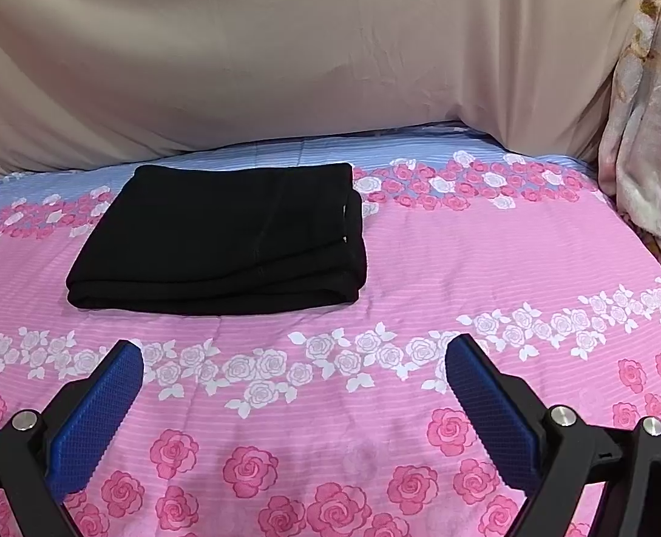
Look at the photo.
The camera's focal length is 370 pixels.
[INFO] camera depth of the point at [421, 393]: 26.3 centimeters
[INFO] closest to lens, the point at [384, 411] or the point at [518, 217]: the point at [384, 411]
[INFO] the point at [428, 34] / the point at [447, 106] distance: 12.7 centimeters
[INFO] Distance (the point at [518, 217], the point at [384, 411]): 30.9 centimeters
